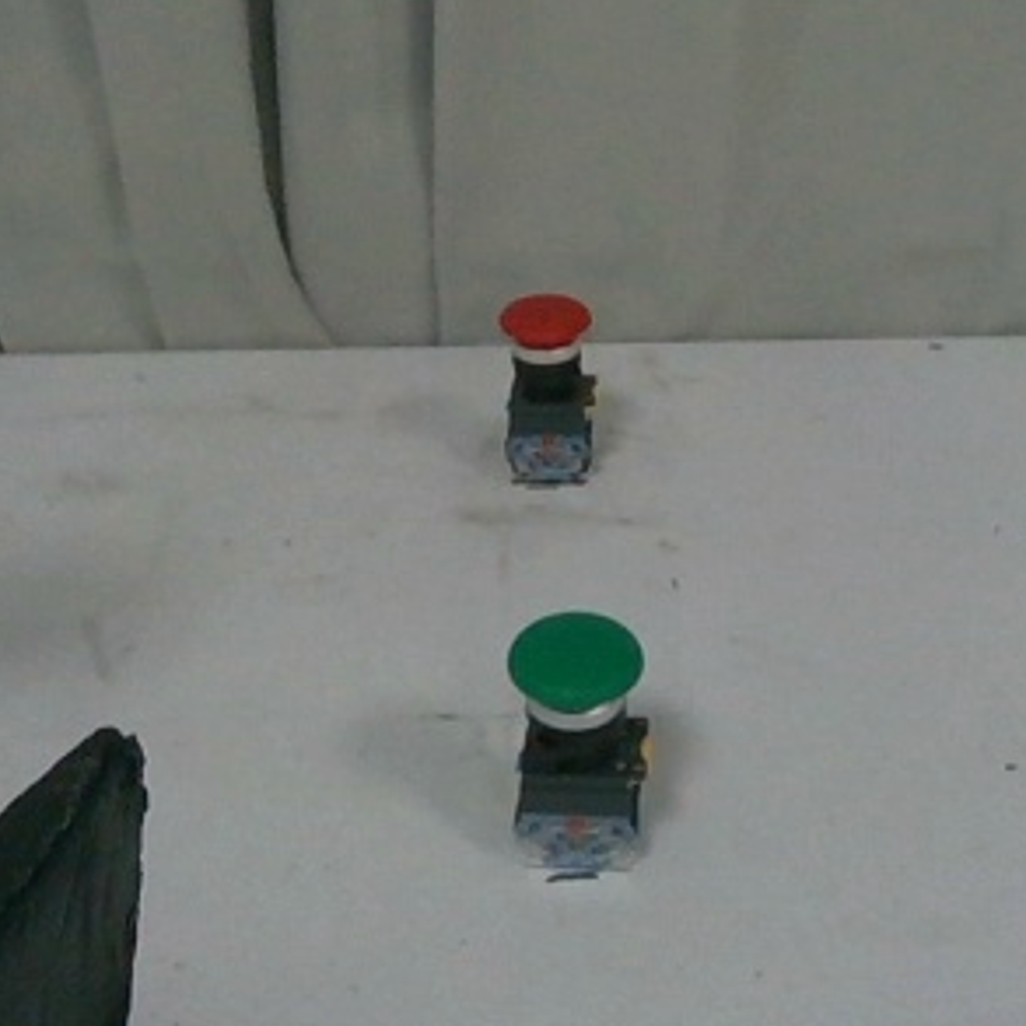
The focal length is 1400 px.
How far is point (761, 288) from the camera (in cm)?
68.6
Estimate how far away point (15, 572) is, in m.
0.561
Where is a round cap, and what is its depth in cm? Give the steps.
Position in the image: (579, 660)
Edges: (509, 665), (642, 665)
Span in the image = 642 - 509 = 133 px
True span ≈ 3.8 cm
Depth = focal length · true span / span in the image = 1400 · 3.8 / 133 = 40.0 cm
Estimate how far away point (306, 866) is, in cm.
42.7
